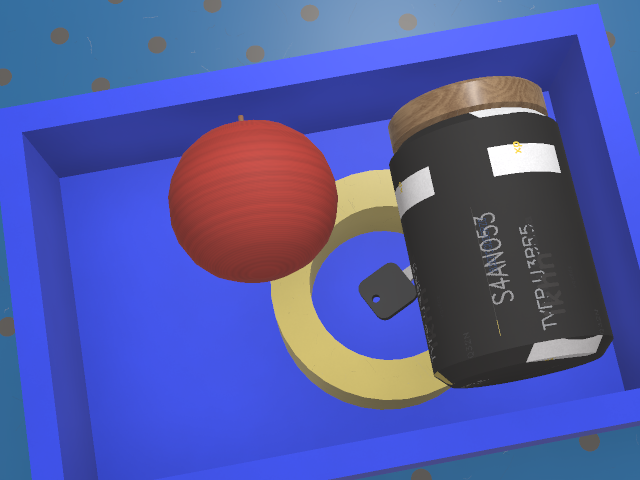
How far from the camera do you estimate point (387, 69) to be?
20.46 inches

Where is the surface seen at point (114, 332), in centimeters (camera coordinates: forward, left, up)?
(56.0, 10.7, -4.8)

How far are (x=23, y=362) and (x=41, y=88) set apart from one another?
182mm

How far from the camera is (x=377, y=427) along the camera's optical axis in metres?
0.546

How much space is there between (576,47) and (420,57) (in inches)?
3.06

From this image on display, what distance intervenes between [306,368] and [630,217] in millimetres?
168

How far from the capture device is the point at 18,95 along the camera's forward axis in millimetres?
597

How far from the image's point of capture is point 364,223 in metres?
0.551

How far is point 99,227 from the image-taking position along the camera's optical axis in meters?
0.574

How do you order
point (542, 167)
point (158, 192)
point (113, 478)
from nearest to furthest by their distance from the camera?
point (542, 167), point (113, 478), point (158, 192)

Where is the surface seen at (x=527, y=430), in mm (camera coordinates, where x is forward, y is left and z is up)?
(474, -92, -84)

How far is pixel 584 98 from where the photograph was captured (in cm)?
52.8

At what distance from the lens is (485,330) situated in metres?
0.433

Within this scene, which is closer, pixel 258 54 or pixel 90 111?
pixel 90 111

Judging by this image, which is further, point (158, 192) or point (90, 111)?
point (158, 192)

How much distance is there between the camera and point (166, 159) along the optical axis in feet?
1.914

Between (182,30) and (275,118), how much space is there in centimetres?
9.3
